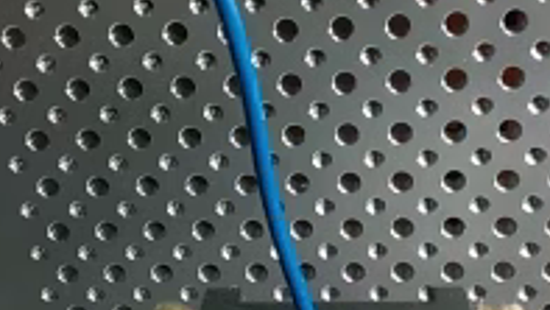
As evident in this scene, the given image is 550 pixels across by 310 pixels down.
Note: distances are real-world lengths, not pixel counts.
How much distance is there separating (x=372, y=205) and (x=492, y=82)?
6.7 centimetres

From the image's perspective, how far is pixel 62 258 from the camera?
0.35m

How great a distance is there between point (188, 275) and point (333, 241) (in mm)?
63

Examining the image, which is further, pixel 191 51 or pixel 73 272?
pixel 73 272

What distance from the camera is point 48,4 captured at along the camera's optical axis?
31.1cm

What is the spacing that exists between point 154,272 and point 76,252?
3.3cm

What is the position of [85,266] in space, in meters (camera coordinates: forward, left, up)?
(0.352, 0.079, -0.047)

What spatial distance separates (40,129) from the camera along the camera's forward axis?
0.33 meters

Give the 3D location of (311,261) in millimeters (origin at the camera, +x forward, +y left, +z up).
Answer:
(337, -15, -43)

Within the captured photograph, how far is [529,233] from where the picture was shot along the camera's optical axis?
0.32 meters

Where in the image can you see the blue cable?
(252, 124)

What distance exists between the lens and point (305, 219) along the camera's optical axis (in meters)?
0.33

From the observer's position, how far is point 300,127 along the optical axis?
0.32 metres

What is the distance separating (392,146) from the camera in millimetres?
313

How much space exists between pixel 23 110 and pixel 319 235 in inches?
4.84

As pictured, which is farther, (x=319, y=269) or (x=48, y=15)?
(x=319, y=269)

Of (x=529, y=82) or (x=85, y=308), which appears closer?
(x=529, y=82)

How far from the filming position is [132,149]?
1.078 feet
